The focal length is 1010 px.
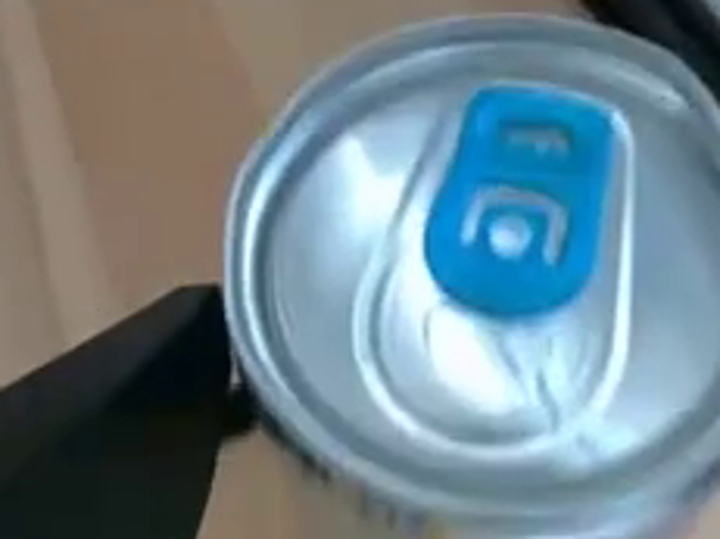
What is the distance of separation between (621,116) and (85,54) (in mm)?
221

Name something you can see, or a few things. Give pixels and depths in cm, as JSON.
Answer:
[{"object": "upright can", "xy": [512, 281], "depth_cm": 9.4}]

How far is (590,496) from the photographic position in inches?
3.42

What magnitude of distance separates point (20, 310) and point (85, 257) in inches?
0.76

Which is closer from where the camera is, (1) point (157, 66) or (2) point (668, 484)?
(2) point (668, 484)

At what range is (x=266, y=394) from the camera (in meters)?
0.092

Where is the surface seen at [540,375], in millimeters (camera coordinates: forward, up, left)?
(91, -9, -16)

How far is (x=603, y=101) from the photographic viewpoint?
0.103m

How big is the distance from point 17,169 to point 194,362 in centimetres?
19.2

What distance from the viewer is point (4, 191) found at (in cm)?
26.7

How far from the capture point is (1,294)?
0.251m

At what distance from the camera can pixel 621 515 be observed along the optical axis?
0.087 meters

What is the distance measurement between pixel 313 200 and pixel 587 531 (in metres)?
0.040

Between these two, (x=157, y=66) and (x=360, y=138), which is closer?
(x=360, y=138)

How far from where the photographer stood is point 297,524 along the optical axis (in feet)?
0.722

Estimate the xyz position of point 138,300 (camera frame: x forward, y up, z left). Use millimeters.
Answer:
(249, -7, 52)

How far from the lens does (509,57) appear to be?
0.349 ft
